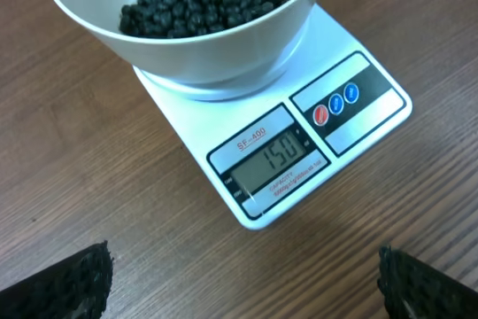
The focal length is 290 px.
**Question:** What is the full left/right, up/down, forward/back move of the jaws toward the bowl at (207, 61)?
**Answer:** 2.3 centimeters to the left, 5.3 centimeters up, 8.5 centimeters forward

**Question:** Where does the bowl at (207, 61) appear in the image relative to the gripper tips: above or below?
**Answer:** above

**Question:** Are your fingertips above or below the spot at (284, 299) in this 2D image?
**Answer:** above

